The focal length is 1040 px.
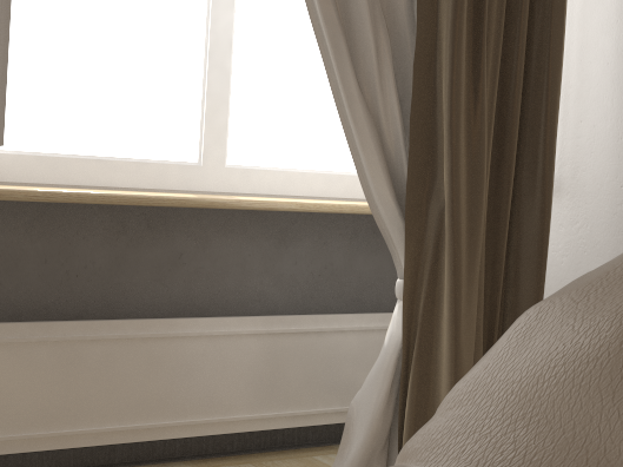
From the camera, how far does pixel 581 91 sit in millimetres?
3035

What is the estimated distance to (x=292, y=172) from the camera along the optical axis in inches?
137

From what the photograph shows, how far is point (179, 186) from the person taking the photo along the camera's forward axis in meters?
3.29

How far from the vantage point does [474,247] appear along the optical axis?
2.65 metres

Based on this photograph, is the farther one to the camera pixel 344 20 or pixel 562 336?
pixel 344 20

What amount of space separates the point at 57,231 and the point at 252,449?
93cm

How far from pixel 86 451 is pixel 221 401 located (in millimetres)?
408

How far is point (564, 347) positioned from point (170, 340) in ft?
8.84

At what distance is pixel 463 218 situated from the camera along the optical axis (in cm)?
261

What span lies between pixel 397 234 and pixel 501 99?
476 millimetres

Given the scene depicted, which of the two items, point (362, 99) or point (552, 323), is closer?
point (552, 323)

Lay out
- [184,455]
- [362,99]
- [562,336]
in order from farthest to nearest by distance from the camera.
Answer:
[184,455] → [362,99] → [562,336]

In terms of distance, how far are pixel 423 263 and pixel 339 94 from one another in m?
0.48

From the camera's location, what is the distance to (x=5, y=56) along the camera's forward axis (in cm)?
235

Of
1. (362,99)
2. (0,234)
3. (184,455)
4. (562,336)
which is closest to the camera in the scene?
(562,336)

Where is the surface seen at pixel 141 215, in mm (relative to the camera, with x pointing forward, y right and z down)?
(3120, -497, -55)

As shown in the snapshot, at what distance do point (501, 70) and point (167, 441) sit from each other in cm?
148

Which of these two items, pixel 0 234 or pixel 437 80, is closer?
pixel 437 80

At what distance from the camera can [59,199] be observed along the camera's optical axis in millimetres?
2747

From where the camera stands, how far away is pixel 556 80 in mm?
2788

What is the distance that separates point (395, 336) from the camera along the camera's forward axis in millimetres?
2710

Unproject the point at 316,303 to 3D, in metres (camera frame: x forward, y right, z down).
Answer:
(3.44, 0.02, 0.23)

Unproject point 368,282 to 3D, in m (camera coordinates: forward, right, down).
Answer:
(3.54, 0.19, 0.16)
